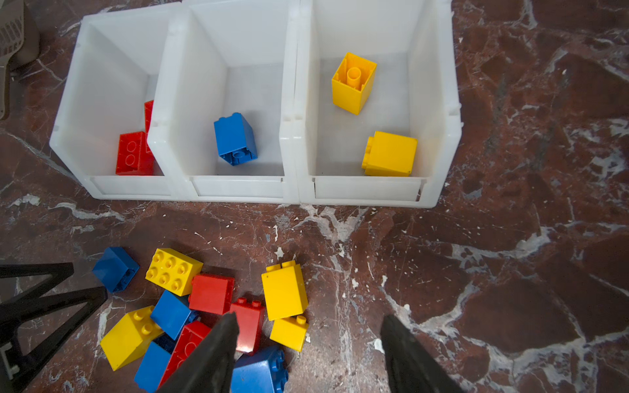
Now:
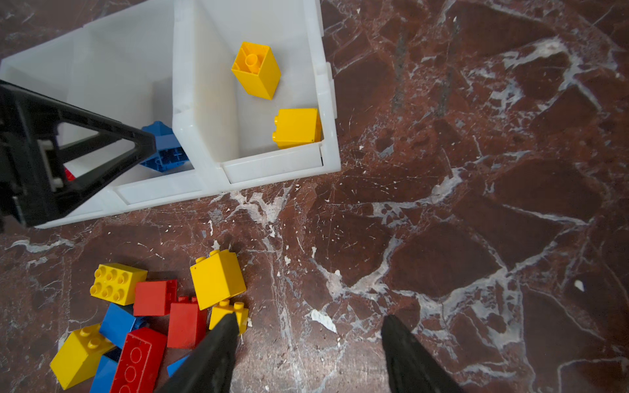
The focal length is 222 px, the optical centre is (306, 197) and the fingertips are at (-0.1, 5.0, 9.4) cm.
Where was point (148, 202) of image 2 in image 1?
[219, 198]
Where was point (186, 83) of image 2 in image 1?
[297, 90]
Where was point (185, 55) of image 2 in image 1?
[299, 59]
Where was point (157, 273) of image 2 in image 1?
[213, 268]
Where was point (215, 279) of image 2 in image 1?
[288, 292]
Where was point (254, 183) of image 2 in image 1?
[339, 202]
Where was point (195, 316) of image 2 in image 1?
[256, 322]
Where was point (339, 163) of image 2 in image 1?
[435, 202]
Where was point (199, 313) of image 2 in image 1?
[260, 320]
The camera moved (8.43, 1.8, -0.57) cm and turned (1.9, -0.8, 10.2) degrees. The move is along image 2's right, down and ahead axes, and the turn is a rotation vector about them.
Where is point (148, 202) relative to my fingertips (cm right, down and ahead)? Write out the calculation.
In image 1: (219, 198)
Lens distortion: small
Without the rotation = (219, 198) rotated by (-1.9, 0.8, -10.2) degrees = (225, 220)
Shift in x = 225 - 148 = 77 px
Pixels from centre = 225 - 306 = -81 px
Depth = (focal length * move right - pixels from centre * move ahead) / shift = (222 * 8.43 - (-81) * (-0.57)) / 77 = (1871.46 - 46.17) / 77 = 1825.29 / 77 = 23.7 cm
Right of the camera = (x - centre x) * depth / focal length = (148 - 306) * 23.7 / 222 = -16.9 cm
Down from the camera = (y - centre y) * depth / focal length = (202 - 197) * 23.7 / 222 = 0.5 cm
From the fingertips = (right, down, depth) - fingertips = (-16.9, 0.5, 23.7) - (-0.1, 5.0, 9.4) = (-16.8, -4.5, 14.3) cm
Between the fingers? no
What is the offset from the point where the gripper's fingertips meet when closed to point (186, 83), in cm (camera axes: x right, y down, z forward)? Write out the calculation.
In image 1: (297, 90)
Lens distortion: small
Without the rotation = (297, 90) rotated by (-1.9, 0.8, -10.2) degrees = (282, 102)
Shift in x = 282 - 186 = 96 px
Pixels from centre = 282 - 306 = -24 px
Depth = (focal length * move right - pixels from centre * move ahead) / shift = (222 * 8.43 - (-24) * (-0.57)) / 96 = (1871.46 - 13.68) / 96 = 1857.78 / 96 = 19.4 cm
Right of the camera ~ -10.5 cm
Down from the camera ~ -9.4 cm
From the fingertips = (right, down, depth) - fingertips = (-10.5, -9.4, 19.4) - (-0.1, 5.0, 9.4) = (-10.4, -14.4, 10.0) cm
Between the fingers? no
